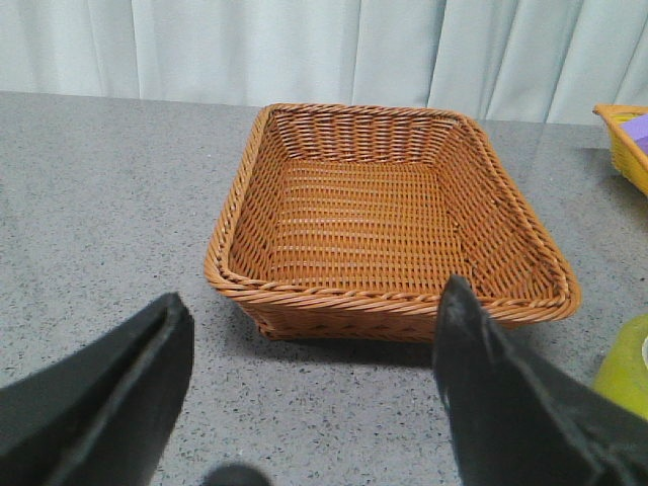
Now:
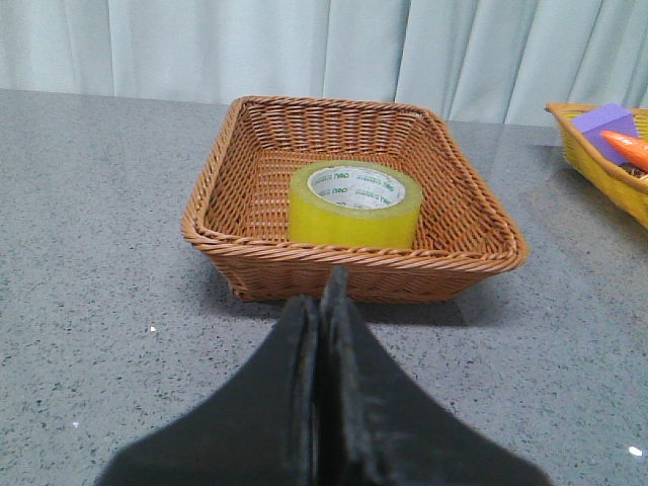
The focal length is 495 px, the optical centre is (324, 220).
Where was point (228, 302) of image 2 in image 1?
[254, 340]
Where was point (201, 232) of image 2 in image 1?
[226, 275]
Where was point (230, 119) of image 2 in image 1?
[256, 132]
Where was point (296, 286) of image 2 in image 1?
[326, 326]
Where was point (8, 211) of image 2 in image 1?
[32, 233]
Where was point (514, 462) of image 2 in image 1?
on the gripper
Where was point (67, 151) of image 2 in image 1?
[92, 163]
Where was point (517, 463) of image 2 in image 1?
on the gripper
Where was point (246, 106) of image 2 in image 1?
[273, 115]
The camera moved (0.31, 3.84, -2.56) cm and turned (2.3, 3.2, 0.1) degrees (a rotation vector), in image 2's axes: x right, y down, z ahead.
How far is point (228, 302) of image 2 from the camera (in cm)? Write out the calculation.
Match in image 1: (254, 340)
Lens distortion: small
With the camera's turn undone = (254, 340) rotated by (-2.3, -3.2, -0.1) degrees = (225, 363)
Disparity in y = 363 − 302 = 61 px
Pixels from centre = 363 − 220 = 143 px
Depth = (focal length × move down − pixels from centre × move ahead) ÷ disparity = (495 × 3.84 − 143 × (-2.56)) ÷ 61 = (1900.8 − (-366.08)) ÷ 61 = 2266.88 ÷ 61 = 37.2 cm
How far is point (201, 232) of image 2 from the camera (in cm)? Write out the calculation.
Match in image 1: (226, 275)
Lens distortion: small
With the camera's turn undone = (226, 275) rotated by (-2.3, -3.2, -0.1) degrees = (196, 296)
Disparity in y = 296 − 232 = 64 px
Pixels from centre = 296 − 220 = 76 px
Depth = (focal length × move down − pixels from centre × move ahead) ÷ disparity = (495 × 3.84 − 76 × (-2.56)) ÷ 64 = (1900.8 − (-194.56)) ÷ 64 = 2095.36 ÷ 64 = 32.7 cm
